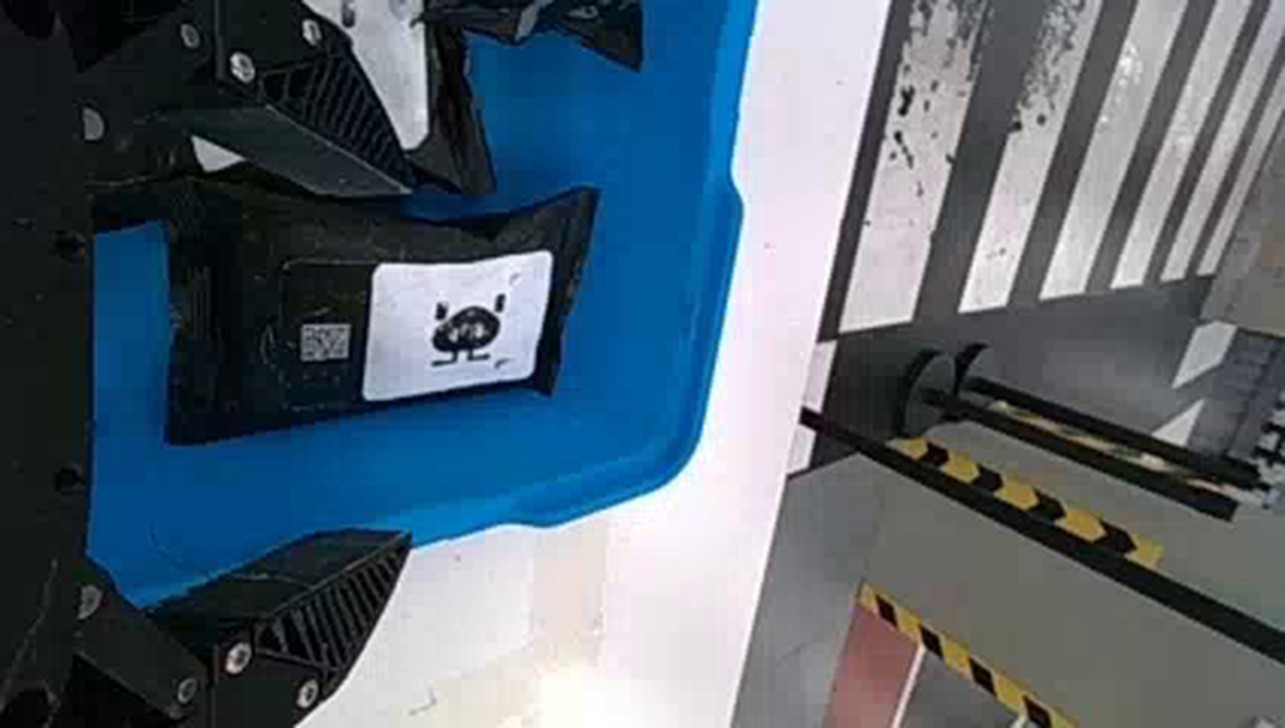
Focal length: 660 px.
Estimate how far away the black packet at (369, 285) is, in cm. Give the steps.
True span ≈ 13.2 cm
Opposite edges: (175, 314), (586, 254)
Span in pixels = √((586 − 175)² + (314 − 254)²) = 415 px
Distance = focal length × true span / span in pixels = 660 × 13.2 / 415 = 21.0 cm
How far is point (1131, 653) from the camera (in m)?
1.897
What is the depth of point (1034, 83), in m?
2.122
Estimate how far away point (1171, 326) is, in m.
4.545
